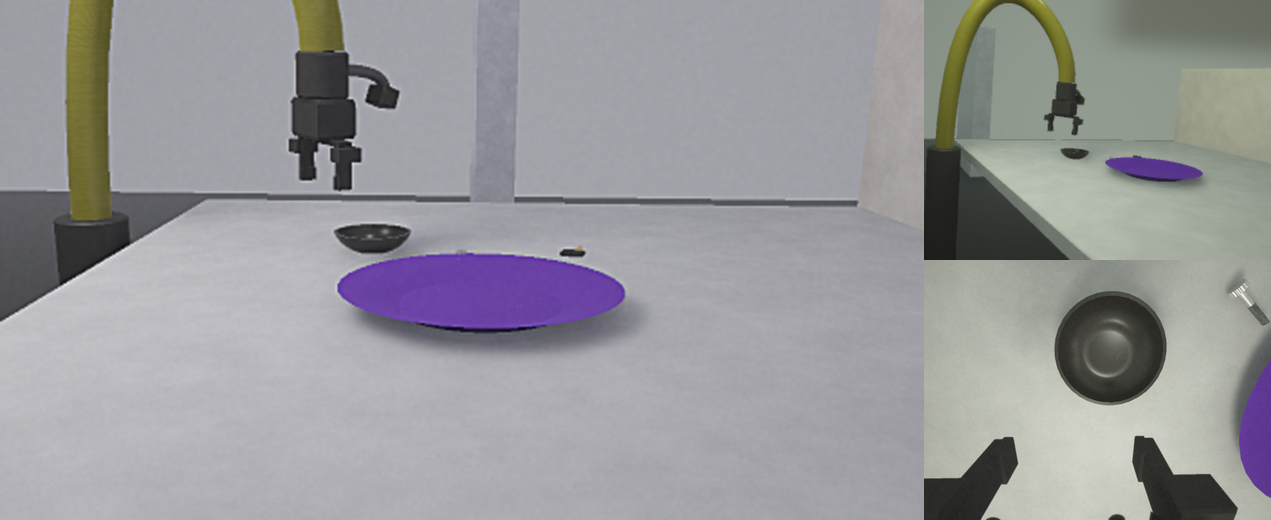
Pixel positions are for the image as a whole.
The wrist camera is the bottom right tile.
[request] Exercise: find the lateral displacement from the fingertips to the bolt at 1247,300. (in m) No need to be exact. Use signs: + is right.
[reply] 0.14
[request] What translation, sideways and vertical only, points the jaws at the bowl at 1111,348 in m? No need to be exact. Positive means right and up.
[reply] (0.03, 0.05)
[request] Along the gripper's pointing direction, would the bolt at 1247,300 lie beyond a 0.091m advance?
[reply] No.
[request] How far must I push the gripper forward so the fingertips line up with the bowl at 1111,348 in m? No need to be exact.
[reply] 0.08
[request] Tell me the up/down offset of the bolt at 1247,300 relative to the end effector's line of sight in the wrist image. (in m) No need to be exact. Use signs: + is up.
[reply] 0.09
